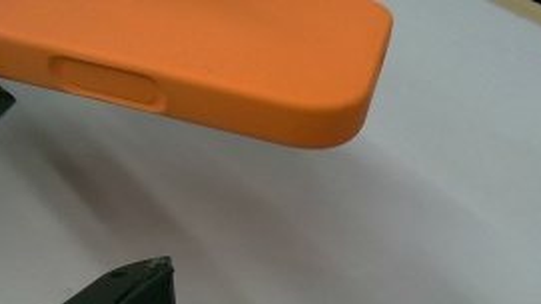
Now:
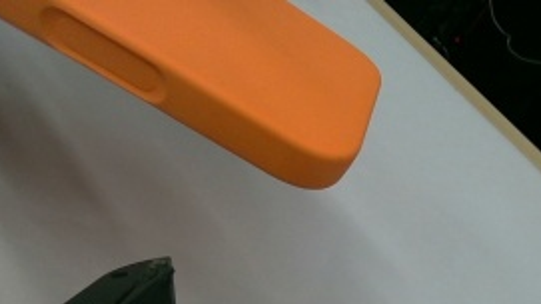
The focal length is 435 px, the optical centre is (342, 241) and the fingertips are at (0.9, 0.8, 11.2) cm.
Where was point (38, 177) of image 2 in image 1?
[122, 216]
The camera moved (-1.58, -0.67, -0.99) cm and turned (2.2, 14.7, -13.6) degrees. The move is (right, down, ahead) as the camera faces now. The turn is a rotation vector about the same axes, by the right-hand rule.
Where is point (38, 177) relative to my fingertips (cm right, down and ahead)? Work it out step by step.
In image 1: (122, 216)
Lens distortion: small
With the camera's turn undone = (122, 216) rotated by (-2.2, -14.7, 13.6) degrees = (-27, 154)
Parallax in x = -27 - 38 = -65 px
Pixels from centre = -27 - 342 = -369 px
Depth = (focal length * move right - pixels from centre * move ahead) / parallax = (435 * (-1.58) - (-369) * (-0.99)) / (-65) = (-687.3 - 365.31) / (-65) = -1052.61 / (-65) = 16.2 cm
Right of the camera: about -11.5 cm
Down from the camera: about -2.4 cm
From the fingertips = (right, down, depth) - fingertips = (-11.5, -2.4, 16.2) - (0.9, 0.8, 11.2) = (-12.4, -3.2, 5.0) cm
Between the fingers? no
